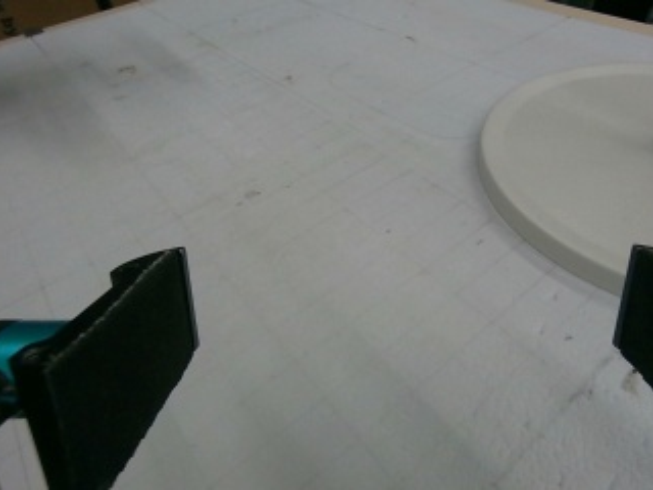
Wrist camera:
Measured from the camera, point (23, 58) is 463 mm away.
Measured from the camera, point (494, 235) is 210 mm away.
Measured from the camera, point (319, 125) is 298 mm away.
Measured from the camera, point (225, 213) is 246 mm away.
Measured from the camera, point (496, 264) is 198 mm away.
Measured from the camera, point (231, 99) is 341 mm away.
